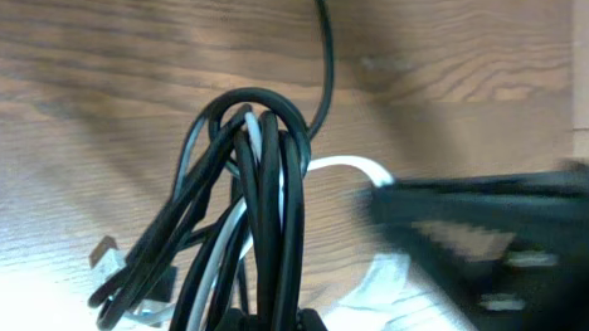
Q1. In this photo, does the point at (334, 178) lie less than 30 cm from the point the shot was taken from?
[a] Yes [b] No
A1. [b]

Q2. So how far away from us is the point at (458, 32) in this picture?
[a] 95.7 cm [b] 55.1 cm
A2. [b]

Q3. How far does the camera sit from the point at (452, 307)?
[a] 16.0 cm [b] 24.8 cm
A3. [a]

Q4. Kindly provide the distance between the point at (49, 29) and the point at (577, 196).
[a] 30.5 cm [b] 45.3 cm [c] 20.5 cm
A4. [a]

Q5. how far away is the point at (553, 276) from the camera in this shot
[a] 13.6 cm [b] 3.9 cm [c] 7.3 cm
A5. [a]

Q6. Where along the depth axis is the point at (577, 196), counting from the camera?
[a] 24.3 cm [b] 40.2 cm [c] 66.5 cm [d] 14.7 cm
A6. [d]

